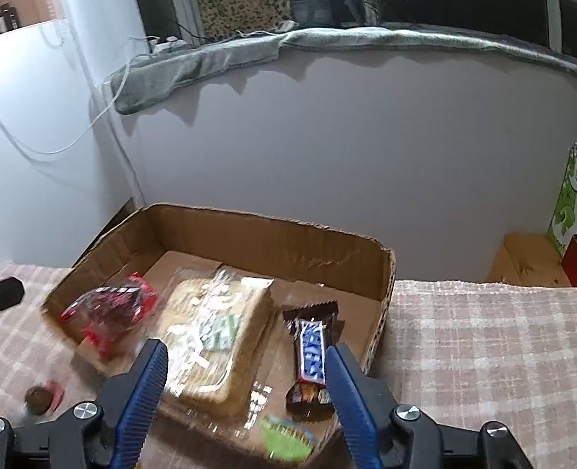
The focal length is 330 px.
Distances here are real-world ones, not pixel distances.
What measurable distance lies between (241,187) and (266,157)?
98 millimetres

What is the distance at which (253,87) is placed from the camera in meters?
0.602

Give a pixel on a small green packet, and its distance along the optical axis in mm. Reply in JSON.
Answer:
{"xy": [287, 438], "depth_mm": 152}

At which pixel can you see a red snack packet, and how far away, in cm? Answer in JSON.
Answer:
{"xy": [108, 313], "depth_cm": 21.8}

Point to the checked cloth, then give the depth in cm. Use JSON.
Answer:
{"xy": [506, 353], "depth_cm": 20.7}

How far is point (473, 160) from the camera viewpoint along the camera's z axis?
60.6cm

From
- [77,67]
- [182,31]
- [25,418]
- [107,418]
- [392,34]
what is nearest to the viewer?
[107,418]

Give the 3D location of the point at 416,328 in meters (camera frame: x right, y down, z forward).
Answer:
(0.106, 0.073, 0.243)

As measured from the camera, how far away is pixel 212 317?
0.222 meters

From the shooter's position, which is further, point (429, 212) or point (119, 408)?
point (429, 212)

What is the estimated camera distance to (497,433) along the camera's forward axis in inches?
2.41

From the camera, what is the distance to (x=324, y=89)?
0.585 metres

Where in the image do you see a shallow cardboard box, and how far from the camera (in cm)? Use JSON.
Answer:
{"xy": [241, 226], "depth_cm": 29.2}

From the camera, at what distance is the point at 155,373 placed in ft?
0.306

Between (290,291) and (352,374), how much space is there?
0.628 feet

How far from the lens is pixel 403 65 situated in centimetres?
52.8

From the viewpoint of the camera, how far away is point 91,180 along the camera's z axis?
2.135 ft

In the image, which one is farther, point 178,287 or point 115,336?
point 178,287

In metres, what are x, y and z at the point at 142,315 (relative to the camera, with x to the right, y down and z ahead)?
(-0.109, 0.060, 0.222)

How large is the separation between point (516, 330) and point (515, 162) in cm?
53.2

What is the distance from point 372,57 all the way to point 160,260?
1.664 feet
